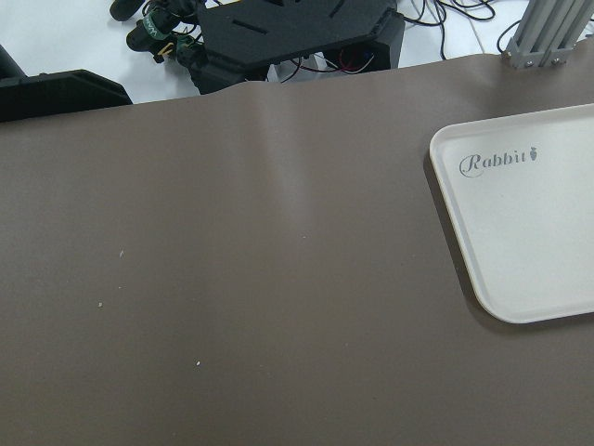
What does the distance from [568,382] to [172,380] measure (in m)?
0.35

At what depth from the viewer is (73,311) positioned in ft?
1.40

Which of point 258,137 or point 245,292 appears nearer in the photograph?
point 245,292

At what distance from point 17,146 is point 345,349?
0.46 meters

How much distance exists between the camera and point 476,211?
1.447ft

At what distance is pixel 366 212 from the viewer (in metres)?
0.45

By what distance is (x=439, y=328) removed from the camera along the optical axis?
15.51 inches

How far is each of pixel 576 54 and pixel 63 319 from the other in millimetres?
651

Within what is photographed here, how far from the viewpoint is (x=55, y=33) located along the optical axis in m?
0.76

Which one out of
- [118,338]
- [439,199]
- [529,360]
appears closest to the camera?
[529,360]

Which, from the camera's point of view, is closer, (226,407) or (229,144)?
(226,407)

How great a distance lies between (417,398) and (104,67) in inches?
27.04

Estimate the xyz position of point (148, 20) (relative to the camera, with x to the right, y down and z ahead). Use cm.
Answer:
(-21.7, -29.6, 62.5)

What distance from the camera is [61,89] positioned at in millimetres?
513

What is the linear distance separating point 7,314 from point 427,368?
40.8 cm

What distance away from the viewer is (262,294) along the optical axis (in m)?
0.42

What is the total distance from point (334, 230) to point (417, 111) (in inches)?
7.12

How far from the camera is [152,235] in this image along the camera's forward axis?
45.6 centimetres

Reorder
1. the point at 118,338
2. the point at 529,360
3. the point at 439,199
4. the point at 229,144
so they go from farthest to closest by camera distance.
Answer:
the point at 229,144 → the point at 439,199 → the point at 118,338 → the point at 529,360

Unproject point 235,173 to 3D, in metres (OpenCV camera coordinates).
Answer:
(-0.070, -0.058, 0.483)

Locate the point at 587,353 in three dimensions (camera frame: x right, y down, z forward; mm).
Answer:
(254, 112, 376)

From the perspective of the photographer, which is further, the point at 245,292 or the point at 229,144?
the point at 229,144

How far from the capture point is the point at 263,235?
1.467 feet
